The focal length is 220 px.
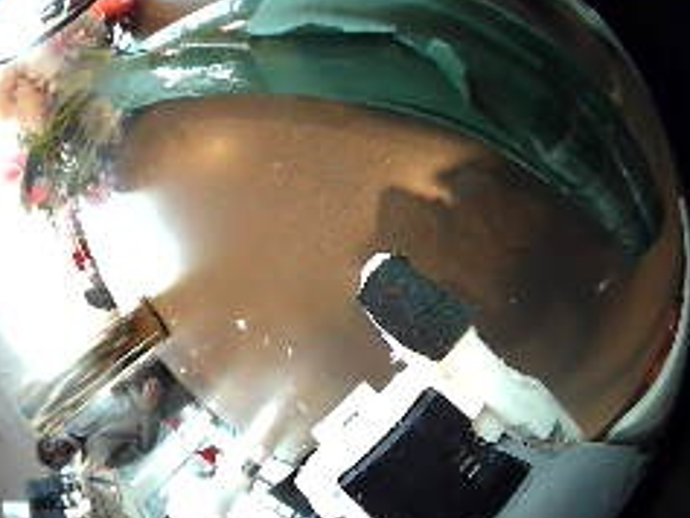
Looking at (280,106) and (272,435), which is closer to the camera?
(280,106)

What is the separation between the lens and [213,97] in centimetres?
8.4

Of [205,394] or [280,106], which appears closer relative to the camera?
[280,106]

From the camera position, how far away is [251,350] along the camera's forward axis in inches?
6.80

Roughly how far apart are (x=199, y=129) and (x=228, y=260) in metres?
0.084

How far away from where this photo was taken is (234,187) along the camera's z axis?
10.5cm

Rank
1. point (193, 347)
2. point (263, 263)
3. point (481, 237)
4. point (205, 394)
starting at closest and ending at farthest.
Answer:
point (481, 237)
point (263, 263)
point (193, 347)
point (205, 394)

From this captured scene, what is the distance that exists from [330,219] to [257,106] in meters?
0.061

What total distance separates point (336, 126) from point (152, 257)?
23.4 cm

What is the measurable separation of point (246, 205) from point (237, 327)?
0.112 metres

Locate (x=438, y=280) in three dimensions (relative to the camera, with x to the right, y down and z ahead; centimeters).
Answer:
(3.9, 0.8, 9.0)

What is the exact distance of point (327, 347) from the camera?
0.434 feet

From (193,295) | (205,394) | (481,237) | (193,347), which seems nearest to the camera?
(481,237)

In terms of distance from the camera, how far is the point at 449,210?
7.8cm

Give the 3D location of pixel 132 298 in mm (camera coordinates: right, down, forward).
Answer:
(-407, 73, 294)

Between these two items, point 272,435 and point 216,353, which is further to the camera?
point 272,435

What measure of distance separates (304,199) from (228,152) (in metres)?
0.050

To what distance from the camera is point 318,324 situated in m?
0.126

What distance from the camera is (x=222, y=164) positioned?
101 millimetres

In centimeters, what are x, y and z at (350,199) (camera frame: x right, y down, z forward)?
(0.3, -2.4, 8.9)

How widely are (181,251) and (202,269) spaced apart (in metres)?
0.028

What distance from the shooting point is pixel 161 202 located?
13.4 centimetres

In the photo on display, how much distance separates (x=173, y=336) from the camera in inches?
10.43
